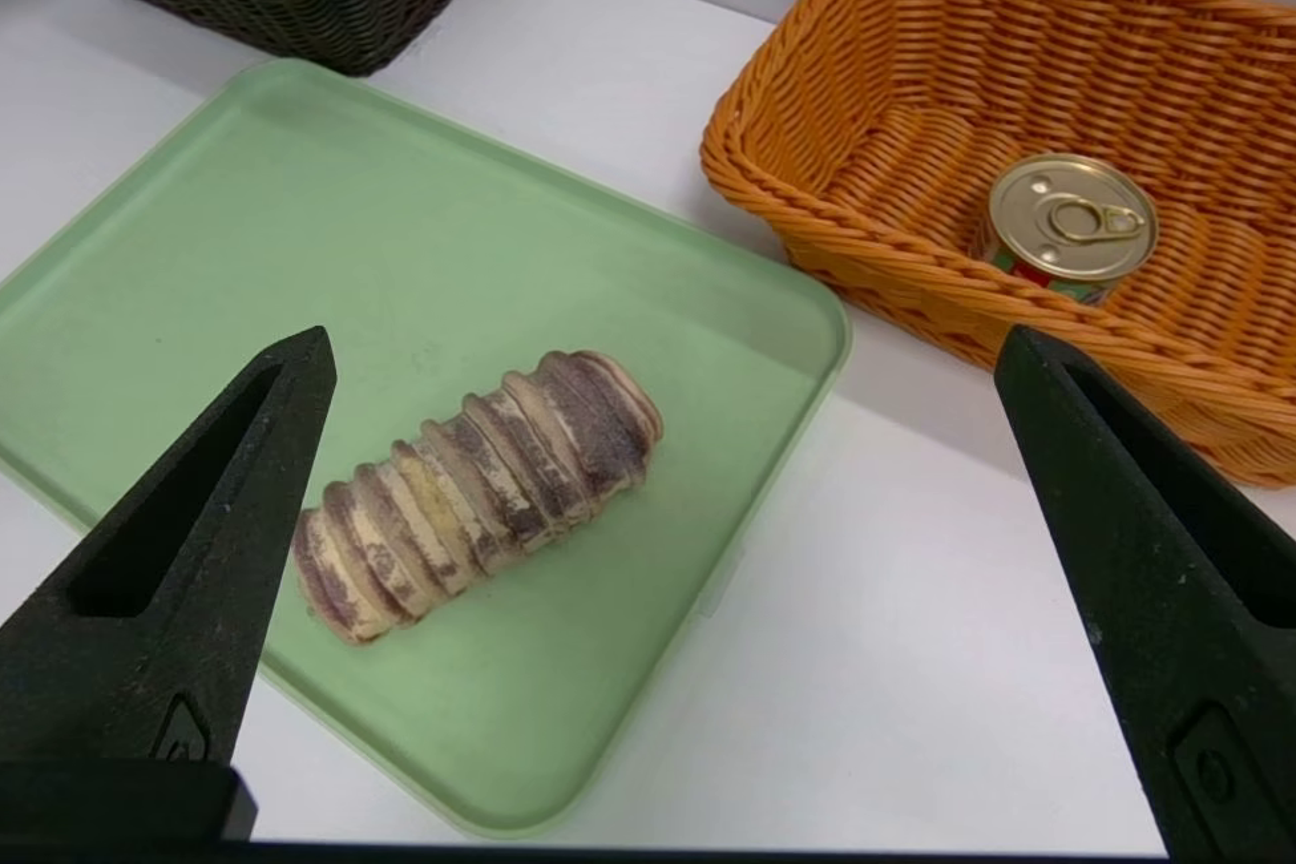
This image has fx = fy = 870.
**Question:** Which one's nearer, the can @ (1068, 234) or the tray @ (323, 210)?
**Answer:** The can is closer.

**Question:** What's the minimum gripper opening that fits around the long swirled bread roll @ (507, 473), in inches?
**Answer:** roughly 2.5 in

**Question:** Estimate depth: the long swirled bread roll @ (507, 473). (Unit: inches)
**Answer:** 12.8 in or so.

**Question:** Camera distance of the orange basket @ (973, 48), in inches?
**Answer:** The camera is 16.3 in from the orange basket @ (973, 48).

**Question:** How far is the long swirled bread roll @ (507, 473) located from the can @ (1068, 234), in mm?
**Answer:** Straight line: 246 mm.

